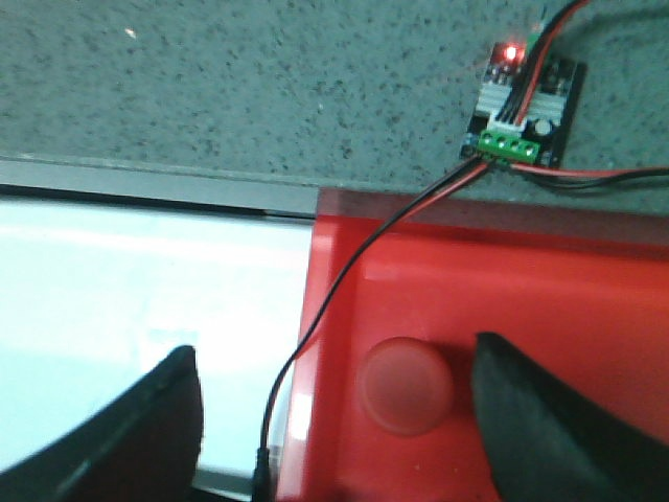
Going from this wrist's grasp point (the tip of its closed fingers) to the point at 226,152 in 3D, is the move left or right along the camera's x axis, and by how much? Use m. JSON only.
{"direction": "left", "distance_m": 0.046}

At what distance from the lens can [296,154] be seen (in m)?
0.21

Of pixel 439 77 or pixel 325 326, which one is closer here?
pixel 439 77

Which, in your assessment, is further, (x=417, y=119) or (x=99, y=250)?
(x=99, y=250)

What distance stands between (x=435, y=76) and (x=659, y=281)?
161mm

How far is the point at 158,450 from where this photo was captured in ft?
0.29

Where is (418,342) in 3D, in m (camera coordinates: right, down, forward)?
(0.035, 0.041, 0.205)

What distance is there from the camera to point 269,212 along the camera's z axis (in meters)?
0.30

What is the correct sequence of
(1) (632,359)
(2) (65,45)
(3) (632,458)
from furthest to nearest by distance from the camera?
(1) (632,359) → (2) (65,45) → (3) (632,458)

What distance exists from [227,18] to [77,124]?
7.9 cm

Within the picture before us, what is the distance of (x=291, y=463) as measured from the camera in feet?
0.79

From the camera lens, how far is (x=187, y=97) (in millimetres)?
219

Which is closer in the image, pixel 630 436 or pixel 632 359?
pixel 630 436

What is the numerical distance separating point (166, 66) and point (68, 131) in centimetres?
5.1

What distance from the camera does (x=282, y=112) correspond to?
0.695 feet

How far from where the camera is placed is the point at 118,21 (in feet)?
0.76

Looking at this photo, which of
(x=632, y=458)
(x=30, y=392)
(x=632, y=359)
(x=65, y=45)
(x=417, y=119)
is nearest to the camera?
(x=632, y=458)

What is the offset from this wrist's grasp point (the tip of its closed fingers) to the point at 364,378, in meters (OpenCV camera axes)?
(0.010, 0.023, 0.089)

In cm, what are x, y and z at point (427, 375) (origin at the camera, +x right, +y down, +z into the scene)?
(3.8, 5.4, 20.2)

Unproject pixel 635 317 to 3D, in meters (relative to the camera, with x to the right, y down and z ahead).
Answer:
(0.152, 0.039, 0.260)

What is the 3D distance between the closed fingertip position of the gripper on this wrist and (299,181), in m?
0.10

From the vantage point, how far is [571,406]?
8.2cm

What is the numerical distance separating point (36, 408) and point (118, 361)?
5.3 centimetres

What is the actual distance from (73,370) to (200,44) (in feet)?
0.64

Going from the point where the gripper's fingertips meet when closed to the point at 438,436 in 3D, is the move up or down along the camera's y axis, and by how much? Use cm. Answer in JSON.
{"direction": "down", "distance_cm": 6.7}

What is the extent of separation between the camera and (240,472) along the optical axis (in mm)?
270
